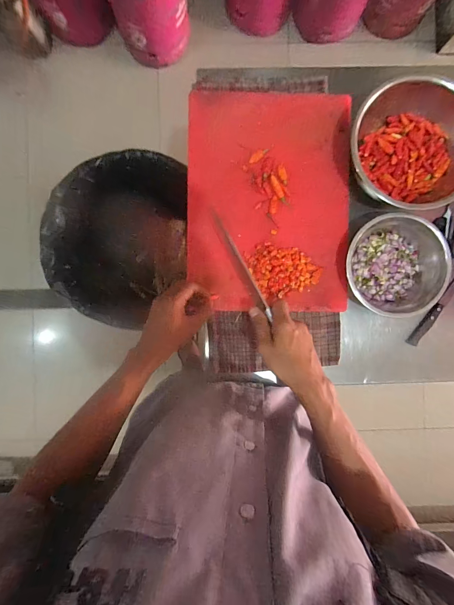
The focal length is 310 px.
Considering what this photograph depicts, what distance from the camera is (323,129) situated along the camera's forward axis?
1.819ft

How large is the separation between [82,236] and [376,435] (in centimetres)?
193.2

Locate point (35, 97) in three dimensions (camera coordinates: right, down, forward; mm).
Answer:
(-844, -904, 1348)

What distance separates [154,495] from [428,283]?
54.3 centimetres

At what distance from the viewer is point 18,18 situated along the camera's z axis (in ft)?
3.834

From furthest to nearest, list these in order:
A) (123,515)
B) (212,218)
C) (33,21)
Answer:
(33,21) → (212,218) → (123,515)

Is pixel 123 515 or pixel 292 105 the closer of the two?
pixel 123 515

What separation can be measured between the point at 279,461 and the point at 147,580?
169 millimetres

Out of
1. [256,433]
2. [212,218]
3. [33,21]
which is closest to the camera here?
[256,433]

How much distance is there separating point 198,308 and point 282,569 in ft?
1.217

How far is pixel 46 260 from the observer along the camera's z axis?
0.814 meters

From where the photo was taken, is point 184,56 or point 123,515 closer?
point 123,515

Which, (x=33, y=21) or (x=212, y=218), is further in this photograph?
(x=33, y=21)

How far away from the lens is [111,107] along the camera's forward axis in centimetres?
144.8

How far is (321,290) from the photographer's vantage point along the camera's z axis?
54.8cm

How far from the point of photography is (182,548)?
204 millimetres

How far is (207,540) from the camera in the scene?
21.4cm

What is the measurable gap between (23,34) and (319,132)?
1390 mm

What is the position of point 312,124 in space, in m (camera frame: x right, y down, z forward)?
(0.156, -0.324, 0.557)

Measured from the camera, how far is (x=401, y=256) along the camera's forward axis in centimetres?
55.2

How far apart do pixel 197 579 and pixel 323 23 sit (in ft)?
5.989

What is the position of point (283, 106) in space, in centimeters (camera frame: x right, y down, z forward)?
(10.5, -36.1, 56.4)

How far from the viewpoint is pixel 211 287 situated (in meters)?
0.561
